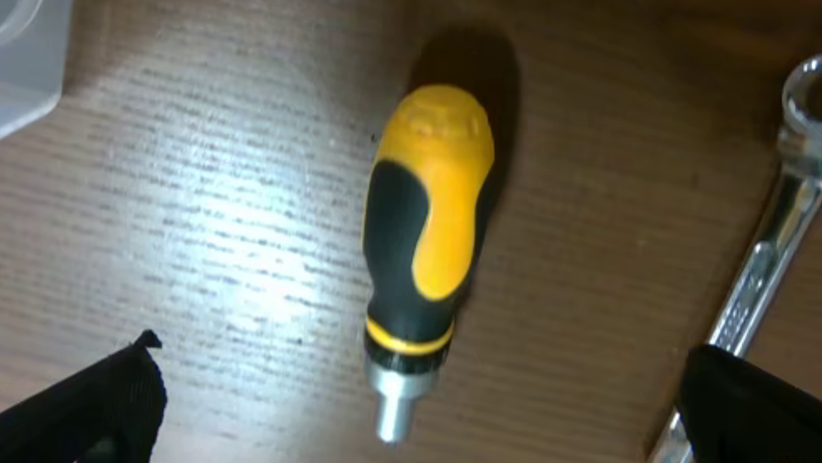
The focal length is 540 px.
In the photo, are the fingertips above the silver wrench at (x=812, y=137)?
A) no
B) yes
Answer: A
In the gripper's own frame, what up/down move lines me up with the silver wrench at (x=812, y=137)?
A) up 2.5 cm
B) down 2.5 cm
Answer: A
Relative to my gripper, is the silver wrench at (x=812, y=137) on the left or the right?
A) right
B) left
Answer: A
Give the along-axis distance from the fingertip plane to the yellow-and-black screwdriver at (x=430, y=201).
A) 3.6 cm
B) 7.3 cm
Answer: A
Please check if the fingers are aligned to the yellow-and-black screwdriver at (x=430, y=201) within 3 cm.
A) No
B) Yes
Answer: B
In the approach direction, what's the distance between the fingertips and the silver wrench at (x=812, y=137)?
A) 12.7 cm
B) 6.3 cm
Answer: B
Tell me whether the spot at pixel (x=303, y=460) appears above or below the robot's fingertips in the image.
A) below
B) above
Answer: A
